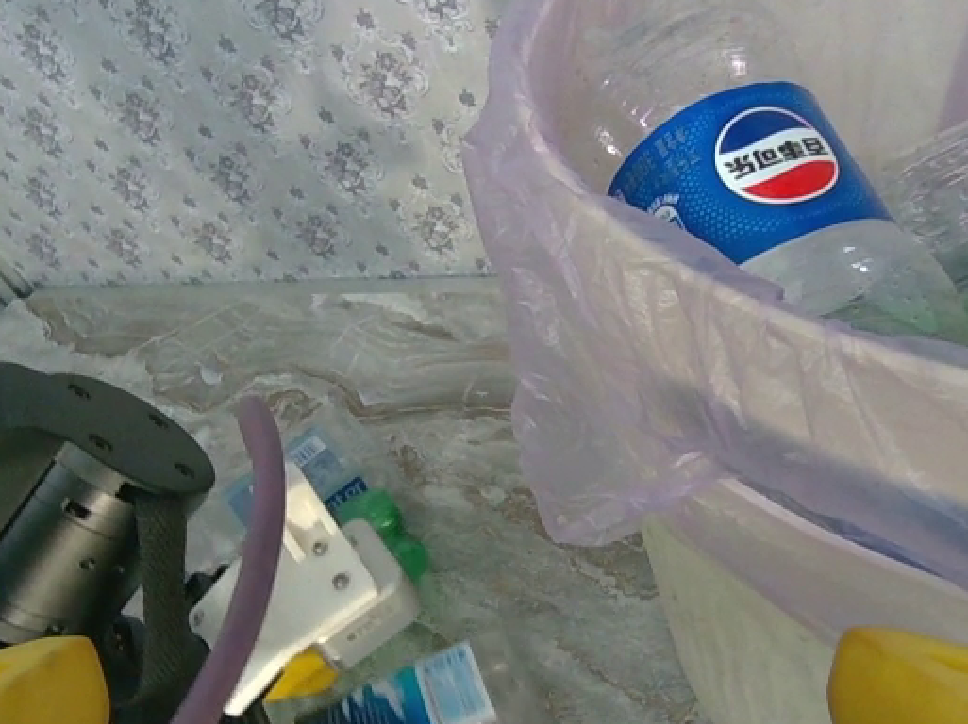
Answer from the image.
Considering only the image's vertical axis, to reach the bin at x=774, y=442, which way does the blue-labelled bottle at x=716, y=144 need to move? Return JSON. -> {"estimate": "down"}
The bin at x=774, y=442 must be brought in line with the gripper. Does it move left or right in the image? Return JSON. -> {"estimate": "left"}
In the photo, does the blue-labelled bottle at x=716, y=144 sit to the right or to the left of the fingertips? Return JSON. -> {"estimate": "right"}
